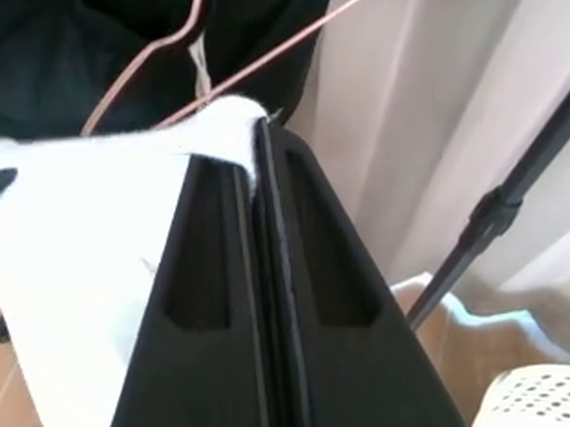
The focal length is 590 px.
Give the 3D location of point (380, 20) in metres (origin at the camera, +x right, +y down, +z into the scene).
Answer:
(0.126, -0.256, 0.799)

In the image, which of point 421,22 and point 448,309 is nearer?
point 421,22

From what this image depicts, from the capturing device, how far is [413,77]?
874mm

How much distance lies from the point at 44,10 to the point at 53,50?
35mm

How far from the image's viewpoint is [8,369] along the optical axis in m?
1.254

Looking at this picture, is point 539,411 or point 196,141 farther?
point 539,411

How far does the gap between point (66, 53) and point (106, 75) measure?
0.039m

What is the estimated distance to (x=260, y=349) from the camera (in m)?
0.085

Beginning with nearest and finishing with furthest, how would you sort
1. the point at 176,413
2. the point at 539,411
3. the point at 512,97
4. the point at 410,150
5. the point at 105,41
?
the point at 176,413, the point at 105,41, the point at 512,97, the point at 410,150, the point at 539,411

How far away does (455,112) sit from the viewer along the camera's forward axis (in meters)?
0.836

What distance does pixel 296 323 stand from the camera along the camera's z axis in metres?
0.088

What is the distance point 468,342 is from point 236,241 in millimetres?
1337

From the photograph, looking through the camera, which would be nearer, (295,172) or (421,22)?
(295,172)

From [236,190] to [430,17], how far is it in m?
0.740

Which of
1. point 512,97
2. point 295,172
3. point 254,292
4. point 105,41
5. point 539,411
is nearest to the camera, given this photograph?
point 254,292

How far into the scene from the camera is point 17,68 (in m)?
0.474

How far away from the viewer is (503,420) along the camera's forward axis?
3.963 ft

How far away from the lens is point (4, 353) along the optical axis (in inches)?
49.80

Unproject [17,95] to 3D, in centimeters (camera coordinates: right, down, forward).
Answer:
(-23.5, -10.3, 49.5)

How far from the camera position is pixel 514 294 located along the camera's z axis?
1278 mm

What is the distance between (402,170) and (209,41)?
1.795ft

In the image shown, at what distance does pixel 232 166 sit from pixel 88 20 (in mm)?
386

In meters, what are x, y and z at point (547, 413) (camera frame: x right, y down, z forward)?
(0.475, 0.364, 1.195)
